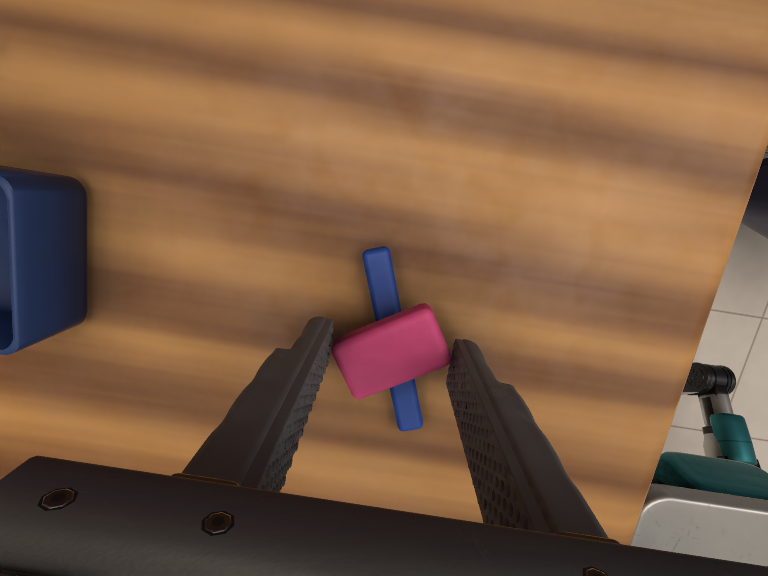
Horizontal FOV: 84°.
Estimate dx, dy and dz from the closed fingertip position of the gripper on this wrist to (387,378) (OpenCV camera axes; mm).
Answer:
(-2, 11, -11)

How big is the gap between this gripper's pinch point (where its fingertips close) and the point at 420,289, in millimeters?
36

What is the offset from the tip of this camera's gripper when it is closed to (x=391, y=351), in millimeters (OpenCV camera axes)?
(0, -2, -14)

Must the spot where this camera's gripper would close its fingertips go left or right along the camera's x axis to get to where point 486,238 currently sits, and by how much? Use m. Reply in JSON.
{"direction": "right", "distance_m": 0.048}

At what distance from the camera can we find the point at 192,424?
0.782 feet

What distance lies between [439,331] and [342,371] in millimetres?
48

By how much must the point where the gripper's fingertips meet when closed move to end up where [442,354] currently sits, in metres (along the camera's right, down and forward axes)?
(0.023, -0.001, -0.014)

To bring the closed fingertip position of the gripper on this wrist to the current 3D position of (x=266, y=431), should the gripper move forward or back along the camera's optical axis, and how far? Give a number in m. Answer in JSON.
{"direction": "back", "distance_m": 0.099}

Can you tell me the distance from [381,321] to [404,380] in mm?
29

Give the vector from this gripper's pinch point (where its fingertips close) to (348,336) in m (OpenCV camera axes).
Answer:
(-0.019, -0.008, -0.010)

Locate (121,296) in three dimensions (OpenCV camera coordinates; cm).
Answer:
(-13.6, 0.4, 22.2)

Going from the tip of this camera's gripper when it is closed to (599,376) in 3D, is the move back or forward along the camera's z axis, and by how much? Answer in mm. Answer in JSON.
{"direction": "forward", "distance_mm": 21}

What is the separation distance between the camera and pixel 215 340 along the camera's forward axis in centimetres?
22.7

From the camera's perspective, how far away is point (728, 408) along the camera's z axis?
0.822 metres

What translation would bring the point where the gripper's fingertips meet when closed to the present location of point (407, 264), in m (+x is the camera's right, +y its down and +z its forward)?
(0.009, -0.042, 0.010)

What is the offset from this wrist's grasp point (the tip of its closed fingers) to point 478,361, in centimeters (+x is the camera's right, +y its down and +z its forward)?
(3.6, 0.0, -2.9)

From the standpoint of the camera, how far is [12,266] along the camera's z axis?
17.3cm

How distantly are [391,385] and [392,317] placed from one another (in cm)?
3.1

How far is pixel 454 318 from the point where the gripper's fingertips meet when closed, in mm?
40

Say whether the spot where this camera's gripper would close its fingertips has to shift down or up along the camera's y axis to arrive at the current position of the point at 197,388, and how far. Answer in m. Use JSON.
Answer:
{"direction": "down", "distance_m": 0.024}
